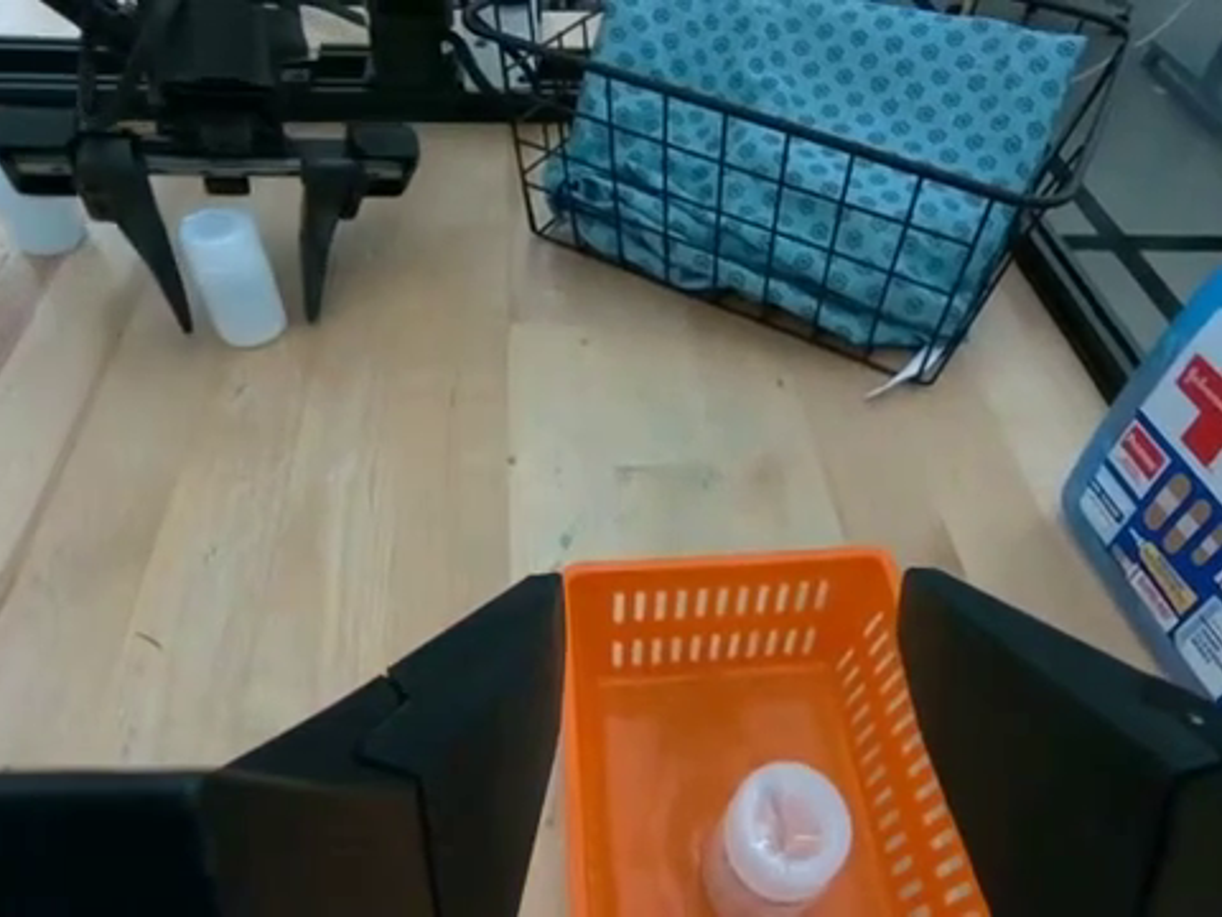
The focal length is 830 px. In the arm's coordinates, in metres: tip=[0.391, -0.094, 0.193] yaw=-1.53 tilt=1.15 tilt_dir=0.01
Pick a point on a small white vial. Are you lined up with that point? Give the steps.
Small white vial: pixel (225, 255)
Spot straight below the gripper: below the picture
Offset right in the picture ~ -0.196 m
Offset up in the picture ~ 0.266 m
Picture right, in the arm's axes = (cos(yaw), sin(yaw)) = (cos(-1.53), sin(-1.53)) = (0.041, -0.999)
Picture up, in the arm's axes = (-sin(yaw), cos(yaw)) = (0.999, 0.041)
Move = offset right * picture right + offset up * picture up = -0.196 * (0.041, -0.999) + 0.266 * (0.999, 0.041) = (0.258, 0.207) m
Goal = tip + move = (0.391, -0.094) + (0.258, 0.207) = (0.649, 0.113) m
Length of the move = sqrt(0.258**2 + 0.207**2) = 0.331 m
Lined up (within 0.02 m)? 0.331 >= 0.02, so no
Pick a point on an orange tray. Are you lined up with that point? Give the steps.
Orange tray: pixel (734, 658)
Spot straight below the gripper: below the picture
Offset right in the picture ~ 0.031 m
Offset up in the picture ~ 0.099 m
Picture right, in the arm's axes = (cos(yaw), sin(yaw)) = (cos(-1.53), sin(-1.53)) = (0.041, -0.999)
Picture up, in the arm's axes = (-sin(yaw), cos(yaw)) = (0.999, 0.041)
Move = offset right * picture right + offset up * picture up = 0.031 * (0.041, -0.999) + 0.099 * (0.999, 0.041) = (0.100, -0.027) m
Goal = tip + move = (0.391, -0.094) + (0.100, -0.027) = (0.491, -0.121) m
Length of the move = sqrt(0.100**2 + (-0.027)**2) = 0.104 m
Lined up (within 0.02 m)? 0.104 >= 0.02, so no
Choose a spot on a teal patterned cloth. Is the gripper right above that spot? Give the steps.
Teal patterned cloth: pixel (927, 85)
Spot straight below the gripper: below the picture
Offset right in the picture ~ 0.143 m
Offset up in the picture ~ 0.391 m
Picture right, in the arm's axes = (cos(yaw), sin(yaw)) = (cos(-1.53), sin(-1.53)) = (0.041, -0.999)
Picture up, in the arm's axes = (-sin(yaw), cos(yaw)) = (0.999, 0.041)
Move = offset right * picture right + offset up * picture up = 0.143 * (0.041, -0.999) + 0.391 * (0.999, 0.041) = (0.396, -0.127) m
Goal = tip + move = (0.391, -0.094) + (0.396, -0.127) = (0.787, -0.221) m
Length of the move = sqrt(0.396**2 + (-0.127)**2) = 0.416 m
Lined up (within 0.02 m)? 0.416 >= 0.02, so no
